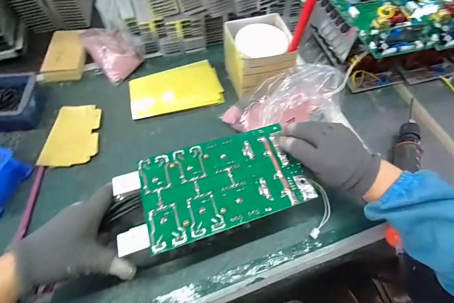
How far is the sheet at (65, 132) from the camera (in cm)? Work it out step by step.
Endpoints: (40, 151), (98, 151)
True span ≈ 10.0 cm
Span in pixels = 98 - 40 = 58 px
Focal length ≈ 250 px
Distance from the camera = focal length · true span / span in pixels = 250 · 10.0 / 58 = 43.1 cm
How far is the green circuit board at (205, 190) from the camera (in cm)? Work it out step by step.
Endpoints: (116, 243), (305, 176)
True span ≈ 26.3 cm
Span in pixels = √((305 - 116)² + (243 - 176)²) = 201 px
Distance from the camera = focal length · true span / span in pixels = 250 · 26.3 / 201 = 32.7 cm
